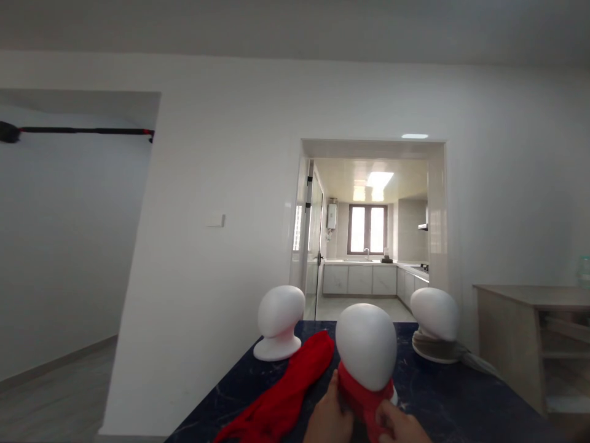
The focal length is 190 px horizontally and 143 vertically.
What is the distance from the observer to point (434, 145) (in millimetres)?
950

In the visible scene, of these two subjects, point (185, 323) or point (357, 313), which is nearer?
point (357, 313)

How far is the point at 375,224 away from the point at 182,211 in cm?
403.1

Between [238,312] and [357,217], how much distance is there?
402.3 cm

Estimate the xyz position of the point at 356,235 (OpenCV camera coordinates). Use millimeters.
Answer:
(1561, 466, 4708)

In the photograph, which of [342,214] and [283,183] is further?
[342,214]

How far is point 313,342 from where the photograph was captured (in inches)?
28.52

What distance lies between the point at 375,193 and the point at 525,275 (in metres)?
3.491

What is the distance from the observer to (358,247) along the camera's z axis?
4427 millimetres

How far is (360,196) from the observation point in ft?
14.600

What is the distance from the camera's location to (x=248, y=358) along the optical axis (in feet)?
2.360

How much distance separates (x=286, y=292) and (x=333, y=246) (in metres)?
3.610

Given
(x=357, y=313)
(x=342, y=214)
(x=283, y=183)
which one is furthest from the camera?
(x=342, y=214)

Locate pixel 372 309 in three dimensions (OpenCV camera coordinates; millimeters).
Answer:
(207, 321, 483)

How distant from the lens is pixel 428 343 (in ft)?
1.939

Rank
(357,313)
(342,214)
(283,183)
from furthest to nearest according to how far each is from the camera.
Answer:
(342,214) → (283,183) → (357,313)

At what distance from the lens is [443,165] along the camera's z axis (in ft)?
3.069

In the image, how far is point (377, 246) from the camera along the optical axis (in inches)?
168.73

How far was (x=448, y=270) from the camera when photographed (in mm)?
879

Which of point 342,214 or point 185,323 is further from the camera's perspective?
point 342,214

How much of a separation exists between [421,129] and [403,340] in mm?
2002

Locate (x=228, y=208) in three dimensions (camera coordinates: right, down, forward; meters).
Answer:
(-0.341, -0.093, 1.199)

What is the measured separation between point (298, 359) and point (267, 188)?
1014 mm
